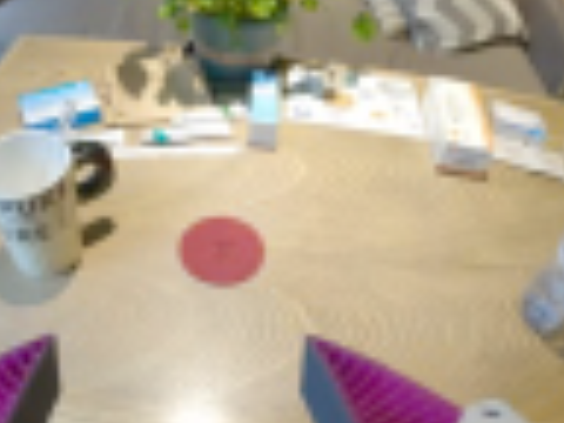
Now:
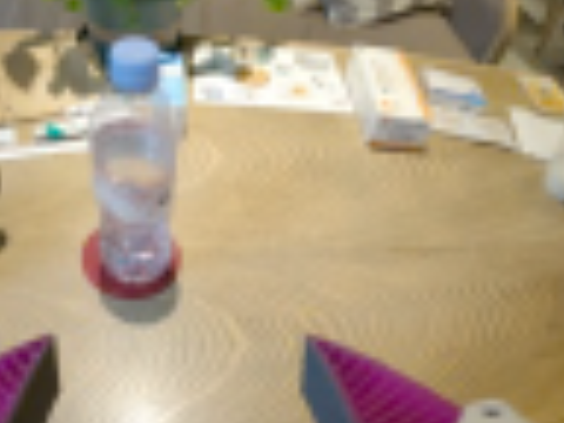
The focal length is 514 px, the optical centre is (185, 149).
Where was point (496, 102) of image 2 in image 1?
[557, 136]
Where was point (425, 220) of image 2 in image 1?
[480, 240]
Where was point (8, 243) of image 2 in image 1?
[115, 230]
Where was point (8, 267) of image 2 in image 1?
[115, 250]
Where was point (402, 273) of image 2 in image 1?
[453, 284]
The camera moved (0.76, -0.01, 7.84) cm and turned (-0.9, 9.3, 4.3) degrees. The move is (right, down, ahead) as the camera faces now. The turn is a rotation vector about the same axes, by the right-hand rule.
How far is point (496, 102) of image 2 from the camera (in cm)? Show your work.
Match in image 1: (557, 136)
Lens distortion: too large to triangulate
Depth by eye ~ 70.3 cm
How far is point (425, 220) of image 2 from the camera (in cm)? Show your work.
Match in image 1: (480, 240)
Lens distortion: too large to triangulate
Depth by eye ~ 51.6 cm
